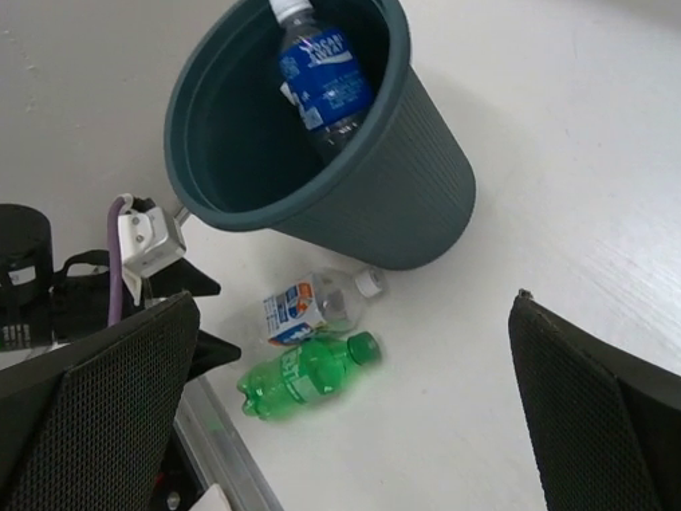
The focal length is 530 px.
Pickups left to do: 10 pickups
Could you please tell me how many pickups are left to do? 10 pickups
Which of the spot at [2, 417] and the spot at [126, 232] is the camera farther from? Tell me briefly. Looks like the spot at [126, 232].
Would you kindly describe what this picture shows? A dark bin with a blue-labelled bottle inside stands on a pale surface, with two more plastic bottles lying beside it and black robot parts at the edges of the view.
I need to know which is nearer the camera, the spot at [665, 28] or the spot at [18, 153]. Tell me briefly. Going with the spot at [665, 28].
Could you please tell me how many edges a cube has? 12 edges
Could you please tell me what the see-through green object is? It is a green plastic bottle lying on its side.
Nearer to camera: the spot at [531, 373], or the bin seen at [388, 169]? Tell me briefly. The spot at [531, 373].
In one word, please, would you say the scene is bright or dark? Bright
From where this photo was taken, how far away is the blue-labelled bottle seen at [323, 82], in metres? Tell me briefly. Roughly 0.425 m.
